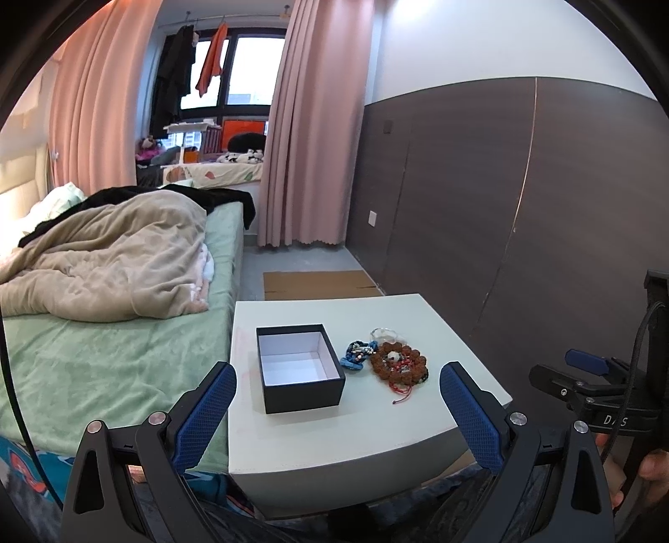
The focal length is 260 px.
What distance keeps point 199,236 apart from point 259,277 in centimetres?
78.1

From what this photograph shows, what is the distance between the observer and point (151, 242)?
1.769 feet

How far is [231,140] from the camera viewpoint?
170.3 centimetres

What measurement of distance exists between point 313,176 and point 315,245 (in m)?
0.589

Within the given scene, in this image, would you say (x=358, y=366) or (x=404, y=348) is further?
(x=404, y=348)

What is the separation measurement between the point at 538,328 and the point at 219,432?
801mm

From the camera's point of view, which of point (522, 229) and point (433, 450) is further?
point (522, 229)

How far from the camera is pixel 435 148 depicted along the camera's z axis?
37.97 inches

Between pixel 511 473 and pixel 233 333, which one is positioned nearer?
pixel 511 473

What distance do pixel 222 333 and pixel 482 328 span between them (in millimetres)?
813

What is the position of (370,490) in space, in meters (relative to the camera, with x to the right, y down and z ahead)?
(0.066, 0.389, 0.385)

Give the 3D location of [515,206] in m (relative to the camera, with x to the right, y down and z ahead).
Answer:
(0.558, -0.262, 0.630)

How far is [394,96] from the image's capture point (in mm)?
1197

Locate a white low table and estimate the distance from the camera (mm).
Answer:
(364,412), 325 mm

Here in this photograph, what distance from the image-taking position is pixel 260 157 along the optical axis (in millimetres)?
1616

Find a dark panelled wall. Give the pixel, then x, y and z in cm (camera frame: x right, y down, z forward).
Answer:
(523,201), at (56.8, -27.2, 59.8)

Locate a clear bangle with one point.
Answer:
[384,333]

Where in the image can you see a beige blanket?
[105,259]

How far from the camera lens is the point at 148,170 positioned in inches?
54.55

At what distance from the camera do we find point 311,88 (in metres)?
1.341

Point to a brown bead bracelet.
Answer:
[399,366]

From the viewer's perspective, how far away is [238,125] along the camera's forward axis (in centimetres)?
199.1
